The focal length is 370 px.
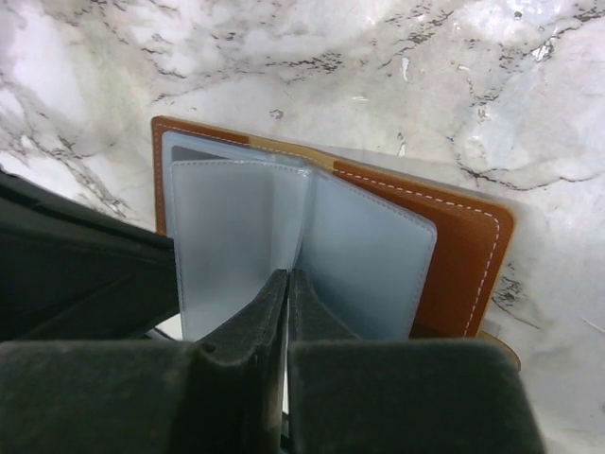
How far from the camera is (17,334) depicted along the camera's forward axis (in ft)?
0.362

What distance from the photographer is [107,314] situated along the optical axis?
0.129 meters

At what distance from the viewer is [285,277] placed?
130 mm

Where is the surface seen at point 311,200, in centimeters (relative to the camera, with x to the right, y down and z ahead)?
(0.2, -1.0, 13.1)

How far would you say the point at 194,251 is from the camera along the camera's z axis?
0.144m

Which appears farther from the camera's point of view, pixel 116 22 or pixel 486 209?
pixel 116 22

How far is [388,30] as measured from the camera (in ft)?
0.372

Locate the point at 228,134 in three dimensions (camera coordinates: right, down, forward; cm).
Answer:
(-3.2, -3.9, 15.5)

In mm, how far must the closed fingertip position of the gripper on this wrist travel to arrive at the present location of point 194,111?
86

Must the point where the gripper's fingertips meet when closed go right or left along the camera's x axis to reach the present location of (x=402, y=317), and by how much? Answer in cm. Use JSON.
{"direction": "right", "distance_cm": 3.6}

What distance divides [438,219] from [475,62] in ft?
0.151

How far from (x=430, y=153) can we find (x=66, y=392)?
11.2 centimetres

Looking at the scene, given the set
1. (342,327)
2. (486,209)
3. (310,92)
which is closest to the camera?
(342,327)

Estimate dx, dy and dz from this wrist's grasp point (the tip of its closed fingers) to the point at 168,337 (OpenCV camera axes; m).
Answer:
(-0.081, 0.049, 0.087)

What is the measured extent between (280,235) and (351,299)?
37 millimetres

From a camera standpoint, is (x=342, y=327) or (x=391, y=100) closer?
(x=342, y=327)

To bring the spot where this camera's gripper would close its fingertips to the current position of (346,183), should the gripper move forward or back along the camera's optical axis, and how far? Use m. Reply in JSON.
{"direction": "back", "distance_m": 0.025}

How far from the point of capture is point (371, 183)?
124mm

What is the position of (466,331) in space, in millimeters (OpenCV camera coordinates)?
(53, 33, 121)

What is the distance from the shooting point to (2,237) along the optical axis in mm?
103

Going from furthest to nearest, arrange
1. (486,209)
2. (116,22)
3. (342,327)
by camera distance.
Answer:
1. (116,22)
2. (486,209)
3. (342,327)

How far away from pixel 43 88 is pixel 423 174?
0.235m

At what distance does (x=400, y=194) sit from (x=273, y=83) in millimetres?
64

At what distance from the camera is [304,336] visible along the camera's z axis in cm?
8.1

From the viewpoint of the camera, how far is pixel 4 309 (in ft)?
0.361

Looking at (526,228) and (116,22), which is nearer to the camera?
(526,228)
